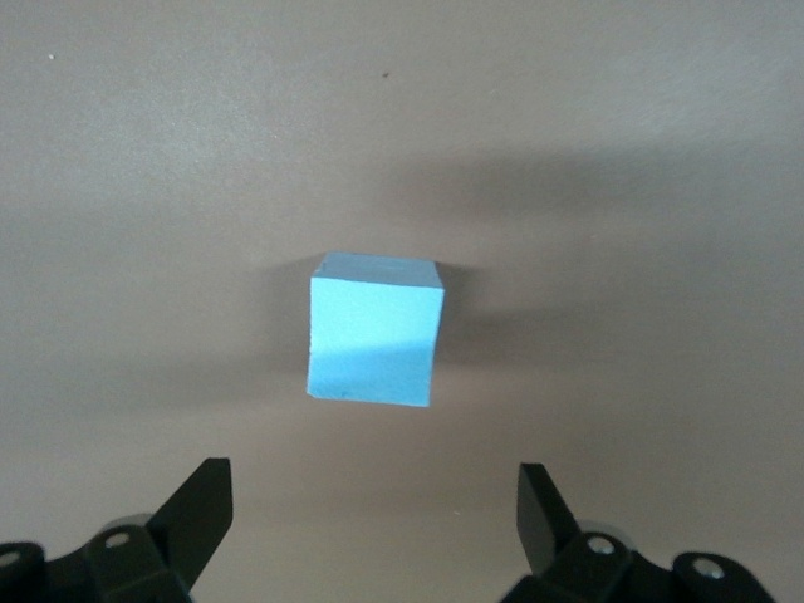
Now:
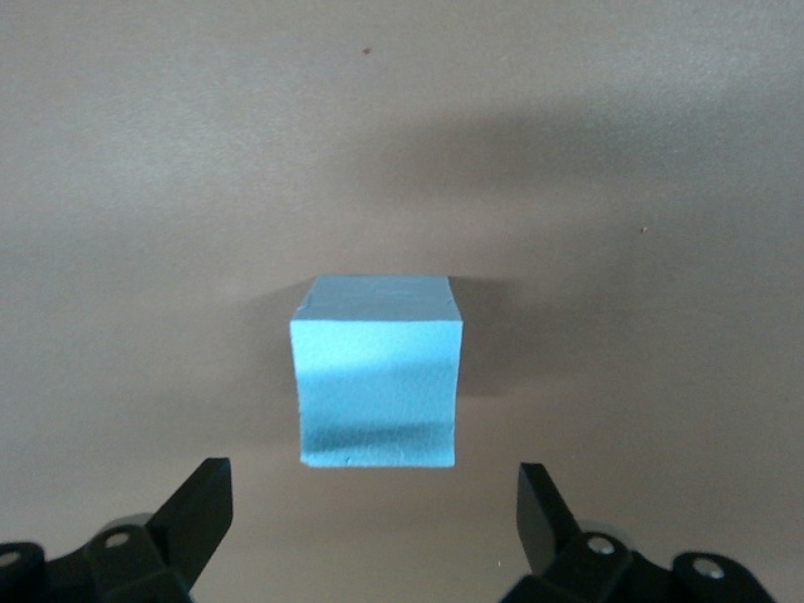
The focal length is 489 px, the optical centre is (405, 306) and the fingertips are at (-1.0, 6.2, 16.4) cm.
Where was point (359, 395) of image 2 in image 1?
[358, 341]
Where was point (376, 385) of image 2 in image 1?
[372, 334]
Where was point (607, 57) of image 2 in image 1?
[572, 99]
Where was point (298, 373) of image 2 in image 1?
[312, 319]
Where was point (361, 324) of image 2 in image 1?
[365, 285]
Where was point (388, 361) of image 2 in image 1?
[384, 315]
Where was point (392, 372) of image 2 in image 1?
[385, 325]
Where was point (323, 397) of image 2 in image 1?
[330, 341]
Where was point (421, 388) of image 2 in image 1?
[406, 340]
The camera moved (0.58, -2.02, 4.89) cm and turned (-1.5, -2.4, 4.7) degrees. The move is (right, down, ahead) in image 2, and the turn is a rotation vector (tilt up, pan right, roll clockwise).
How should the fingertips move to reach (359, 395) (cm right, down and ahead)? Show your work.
Match in image 1: (358, 341)
Lens distortion: small
Without the rotation = (358, 341) rotated by (1.5, 2.4, -4.7) degrees = (381, 331)
Parallax in y = 331 − 395 = -64 px
Pixels from centre = 331 − 306 = 25 px
Depth = (focal length × move down − pixels from centre × move ahead) ÷ parallax = (489 × (-2.02) − 25 × 4.89) ÷ (-64) = (-987.78 − 122.25) ÷ (-64) = -1110.03 ÷ (-64) = 17.3 cm
Right of the camera = (x − centre x) × depth ÷ focal length = (359 − 405) × 17.3 ÷ 489 = -1.6 cm
Down from the camera = (y − centre y) × depth ÷ focal length = (395 − 306) × 17.3 ÷ 489 = 3.1 cm
Offset = (right, down, depth) − fingertips = (-1.6, 3.1, 17.3) − (-1.0, 6.2, 16.4) = (-0.6, -3.1, 0.9) cm
Would closing now pinch that exact spot? no
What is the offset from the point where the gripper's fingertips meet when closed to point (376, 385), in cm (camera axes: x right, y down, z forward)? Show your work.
Match in image 1: (372, 334)
Lens distortion: small
Without the rotation = (372, 334) rotated by (1.5, 2.4, -4.7) degrees = (394, 323)
Parallax in y = 323 − 385 = -62 px
Pixels from centre = 323 − 306 = 17 px
Depth = (focal length × move down − pixels from centre × move ahead) ÷ parallax = (489 × (-2.02) − 17 × 4.89) ÷ (-62) = (-987.78 − 83.13) ÷ (-62) = -1070.91 ÷ (-62) = 17.3 cm
Right of the camera = (x − centre x) × depth ÷ focal length = (376 − 405) × 17.3 ÷ 489 = -1.0 cm
Down from the camera = (y − centre y) × depth ÷ focal length = (385 − 306) × 17.3 ÷ 489 = 2.8 cm
Offset = (right, down, depth) − fingertips = (-1.0, 2.8, 17.3) − (-1.0, 6.2, 16.4) = (0.0, -3.4, 0.9) cm
Would closing now pinch that exact spot? no
